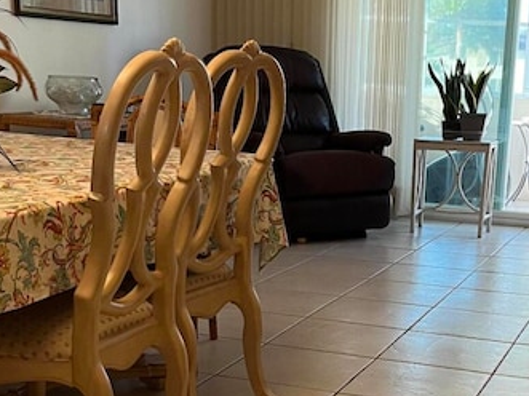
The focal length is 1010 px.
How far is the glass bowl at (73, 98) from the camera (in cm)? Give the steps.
Endpoints: (45, 92), (103, 92)
Actual span: about 28.9 cm
Apparent span = 103 - 45 = 58 px
Depth = focal length * actual span / apparent span = 1010 * 28.9 / 58 = 503.3 cm
